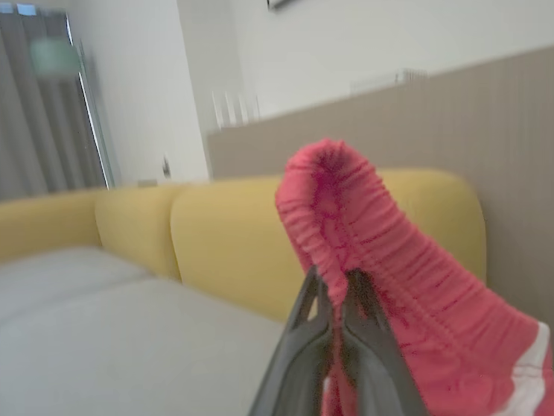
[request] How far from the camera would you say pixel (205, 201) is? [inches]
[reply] 50.4 in
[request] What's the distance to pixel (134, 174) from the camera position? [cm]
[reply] 276.3 cm
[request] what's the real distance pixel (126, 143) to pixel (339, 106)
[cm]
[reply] 205.5 cm
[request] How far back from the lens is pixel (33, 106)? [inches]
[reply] 124.6 in
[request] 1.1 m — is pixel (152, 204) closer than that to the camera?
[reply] no
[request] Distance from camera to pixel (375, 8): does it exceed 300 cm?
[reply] no
